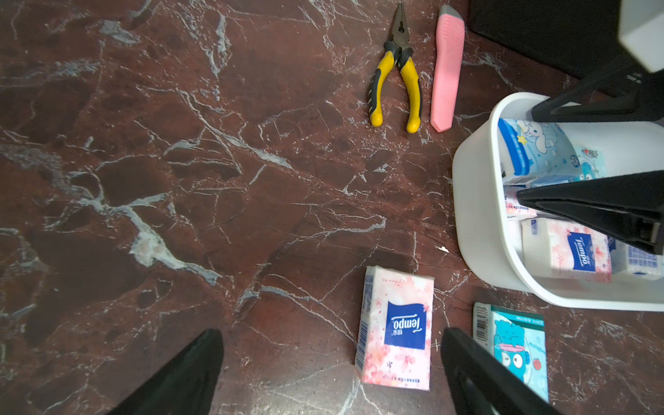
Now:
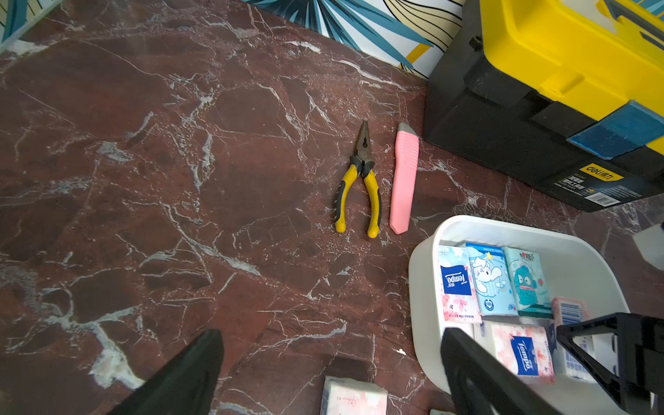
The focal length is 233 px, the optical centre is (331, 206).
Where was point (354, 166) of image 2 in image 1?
[390, 53]
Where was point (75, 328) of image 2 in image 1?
[108, 211]
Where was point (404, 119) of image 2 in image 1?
[446, 3]
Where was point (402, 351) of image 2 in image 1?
[444, 248]
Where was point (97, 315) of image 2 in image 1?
[128, 200]
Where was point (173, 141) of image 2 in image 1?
[182, 23]
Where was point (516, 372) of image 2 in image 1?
[571, 267]
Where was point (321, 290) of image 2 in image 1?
[357, 186]
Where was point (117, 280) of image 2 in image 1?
[143, 167]
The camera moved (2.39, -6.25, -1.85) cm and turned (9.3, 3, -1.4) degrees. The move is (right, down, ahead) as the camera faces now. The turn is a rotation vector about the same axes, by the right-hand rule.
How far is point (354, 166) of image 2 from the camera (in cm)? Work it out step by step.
In image 1: (390, 53)
Lens distortion: small, but non-square pixels can throw off triangulation
Estimated depth ≈ 28.9 cm
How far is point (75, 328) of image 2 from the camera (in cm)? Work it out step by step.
In image 1: (108, 211)
Lens distortion: small, but non-square pixels can throw off triangulation
Estimated depth ≈ 18.1 cm
